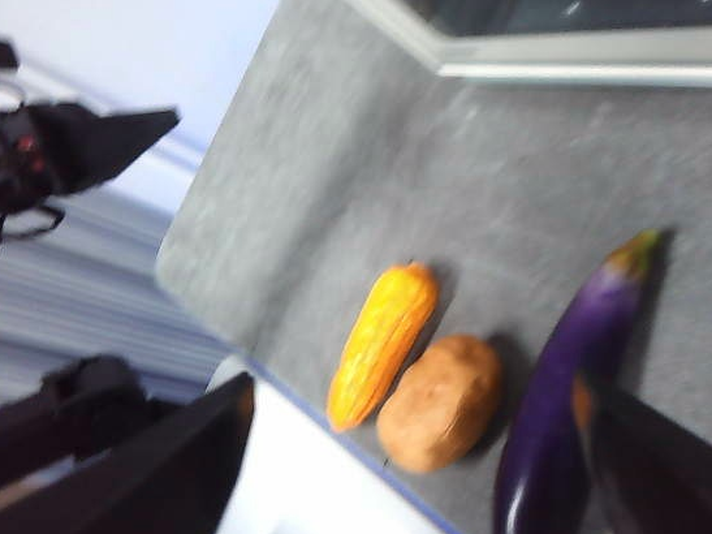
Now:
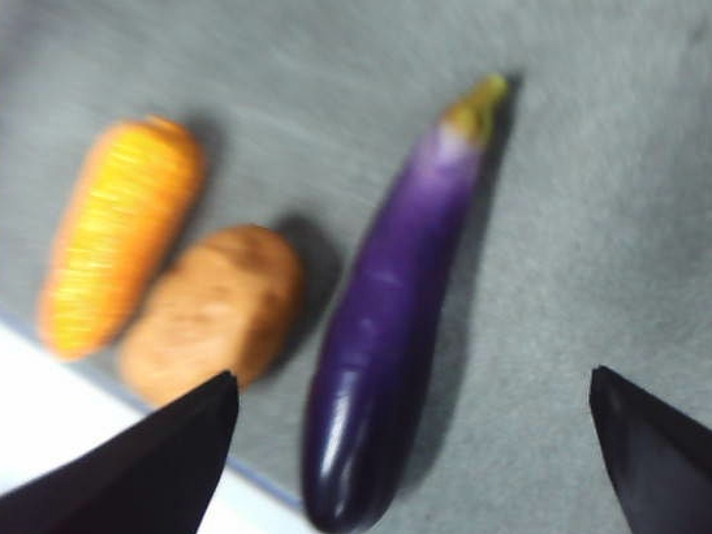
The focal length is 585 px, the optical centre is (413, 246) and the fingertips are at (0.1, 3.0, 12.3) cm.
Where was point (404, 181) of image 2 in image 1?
[575, 304]
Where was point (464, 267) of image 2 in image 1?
[629, 376]
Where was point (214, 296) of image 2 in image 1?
[441, 379]
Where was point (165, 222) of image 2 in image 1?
[412, 334]
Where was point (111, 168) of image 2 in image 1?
[381, 297]
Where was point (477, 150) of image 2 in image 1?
[633, 283]
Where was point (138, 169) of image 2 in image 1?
[397, 298]
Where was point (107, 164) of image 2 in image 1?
[379, 294]
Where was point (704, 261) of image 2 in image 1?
out of view
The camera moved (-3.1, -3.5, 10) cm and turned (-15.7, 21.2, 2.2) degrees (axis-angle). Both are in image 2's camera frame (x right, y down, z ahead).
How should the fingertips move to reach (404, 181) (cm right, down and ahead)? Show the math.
In image 1: (575, 304)
Lens distortion: small
Without the rotation = (575, 304) rotated by (15.7, -21.2, -2.2) degrees = (353, 139)
Disparity in x = 353 - 404 = -51 px
Pixels from centre = 353 - 413 = -60 px
Depth = (focal length * move right - pixels from centre * move ahead) / disparity = (585 * (-3.1) - (-60) * 10) / (-51) = (-1813.5 - (-600)) / (-51) = -1213.5 / (-51) = 23.8 cm
Right of the camera = (x - centre x) * depth / focal length = (404 - 413) * 23.8 / 585 = -0.4 cm
Down from the camera = (y - centre y) * depth / focal length = (181 - 246) * 23.8 / 585 = -2.6 cm
From the fingertips = (right, down, depth) - fingertips = (-0.4, -2.6, 23.8) - (0.1, 3.0, 12.3) = (-0.5, -5.6, 11.5) cm
Between the fingers? no
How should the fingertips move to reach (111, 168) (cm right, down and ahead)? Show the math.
In image 1: (381, 297)
Lens distortion: small, but the point shifts too little to triangulate reliably
Estimated depth ≈ 29.3 cm
Right of the camera = (x - centre x) * depth / focal length = (111 - 413) * 29.3 / 585 = -15.1 cm
Down from the camera = (y - centre y) * depth / focal length = (168 - 246) * 29.3 / 585 = -3.9 cm
From the fingertips = (right, down, depth) - fingertips = (-15.1, -3.9, 29.3) - (0.1, 3.0, 12.3) = (-15.2, -6.9, 17.0) cm
Between the fingers? no
